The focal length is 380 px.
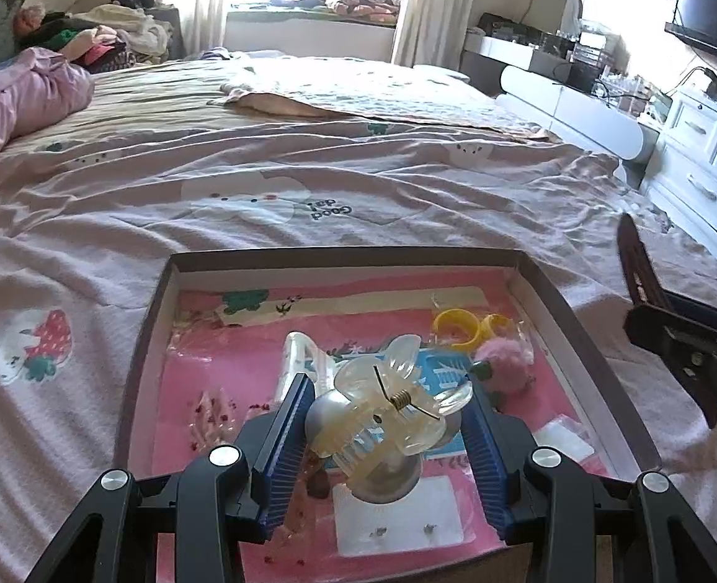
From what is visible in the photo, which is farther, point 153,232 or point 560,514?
point 153,232

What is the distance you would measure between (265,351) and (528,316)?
218 millimetres

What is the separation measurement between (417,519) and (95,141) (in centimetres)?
64.6

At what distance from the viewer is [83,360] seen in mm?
216

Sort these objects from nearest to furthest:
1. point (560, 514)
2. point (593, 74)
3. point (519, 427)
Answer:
point (560, 514)
point (519, 427)
point (593, 74)

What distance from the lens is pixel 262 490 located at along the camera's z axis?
0.071 m

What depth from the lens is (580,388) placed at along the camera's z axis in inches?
9.58

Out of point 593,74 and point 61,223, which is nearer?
point 61,223

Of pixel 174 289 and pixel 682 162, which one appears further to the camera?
pixel 682 162

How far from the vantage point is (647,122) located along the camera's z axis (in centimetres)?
114.2

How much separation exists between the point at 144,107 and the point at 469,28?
2500 millimetres

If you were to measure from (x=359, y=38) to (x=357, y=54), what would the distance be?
12.5cm

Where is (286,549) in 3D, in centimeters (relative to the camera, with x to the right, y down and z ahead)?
(-3.6, 11.9, 14.6)

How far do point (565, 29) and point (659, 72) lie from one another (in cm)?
93.6

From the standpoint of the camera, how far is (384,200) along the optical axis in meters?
0.426

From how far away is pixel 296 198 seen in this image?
1.341ft

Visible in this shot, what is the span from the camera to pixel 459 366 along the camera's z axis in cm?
25.7

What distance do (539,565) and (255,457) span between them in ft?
0.206

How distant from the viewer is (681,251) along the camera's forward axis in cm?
43.9

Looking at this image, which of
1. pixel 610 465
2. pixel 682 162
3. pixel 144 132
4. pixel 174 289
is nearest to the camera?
pixel 610 465

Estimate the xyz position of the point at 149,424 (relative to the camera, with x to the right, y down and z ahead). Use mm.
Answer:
(-122, 76, 188)

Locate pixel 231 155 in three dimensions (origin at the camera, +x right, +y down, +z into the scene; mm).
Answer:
(-174, -183, 477)

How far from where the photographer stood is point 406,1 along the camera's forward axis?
6.674 ft
